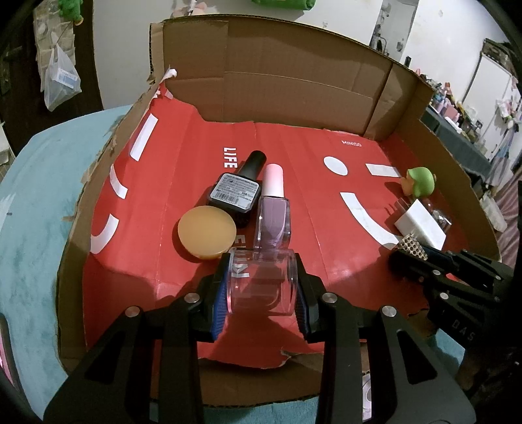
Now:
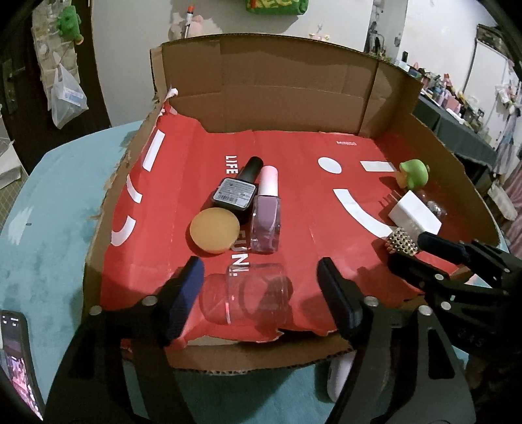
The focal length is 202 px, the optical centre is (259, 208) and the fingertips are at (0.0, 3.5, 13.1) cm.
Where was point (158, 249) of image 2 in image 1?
[145, 254]
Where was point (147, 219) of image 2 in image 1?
[133, 219]
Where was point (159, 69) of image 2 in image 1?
[157, 47]
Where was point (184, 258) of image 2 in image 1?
[176, 265]
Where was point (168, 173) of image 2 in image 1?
[159, 165]
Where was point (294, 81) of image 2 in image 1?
[302, 73]
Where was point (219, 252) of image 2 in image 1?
[211, 258]
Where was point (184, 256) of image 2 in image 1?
[176, 264]
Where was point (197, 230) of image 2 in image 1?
[187, 232]
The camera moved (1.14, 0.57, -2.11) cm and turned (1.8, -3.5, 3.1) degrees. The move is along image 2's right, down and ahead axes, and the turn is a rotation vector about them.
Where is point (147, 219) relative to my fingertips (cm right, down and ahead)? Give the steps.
Same point in image 1: (133, 219)
Lens distortion: noticeable, but triangulation still works here
Without the rotation = (133, 219) rotated by (-1.8, 3.5, -3.1) degrees = (150, 231)
Parallax in y = 231 - 219 = 12 px
Pixels from centre = 231 - 208 = 23 px
Depth = (focal length × move down - pixels from centre × move ahead) / parallax = (202 × 0.57 - 23 × (-2.11)) / 12 = (115.14 - (-48.53)) / 12 = 163.67 / 12 = 13.6 cm
Right of the camera ≈ -8.4 cm
Down from the camera ≈ 0.9 cm
Offset = (right, down, depth) - fingertips = (-8.4, 0.9, 13.6) - (0.0, 3.5, 13.1) = (-8.4, -2.6, 0.5) cm
Would the fingertips close on that exact spot? no
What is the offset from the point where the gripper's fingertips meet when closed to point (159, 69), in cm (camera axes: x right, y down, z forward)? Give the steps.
Same point in image 1: (157, 47)
Lens distortion: too large to triangulate
Estimated depth ≈ 16.4 cm
Right of the camera ≈ -11.1 cm
Down from the camera ≈ -15.4 cm
Offset = (right, down, depth) - fingertips = (-11.1, -15.4, 16.4) - (0.0, 3.5, 13.1) = (-11.1, -18.9, 3.3) cm
Would the fingertips close on that exact spot? no
